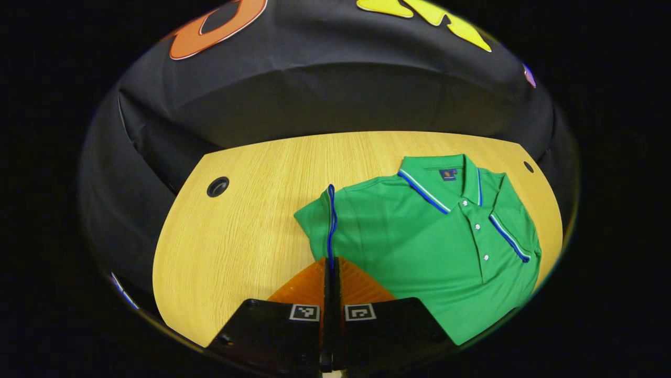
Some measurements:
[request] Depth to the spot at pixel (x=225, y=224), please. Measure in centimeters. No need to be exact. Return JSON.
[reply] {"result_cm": 22}
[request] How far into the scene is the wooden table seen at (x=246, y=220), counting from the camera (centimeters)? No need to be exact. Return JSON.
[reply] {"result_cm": 22}
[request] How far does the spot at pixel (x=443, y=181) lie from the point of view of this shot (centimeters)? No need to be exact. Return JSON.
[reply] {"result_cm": 23}
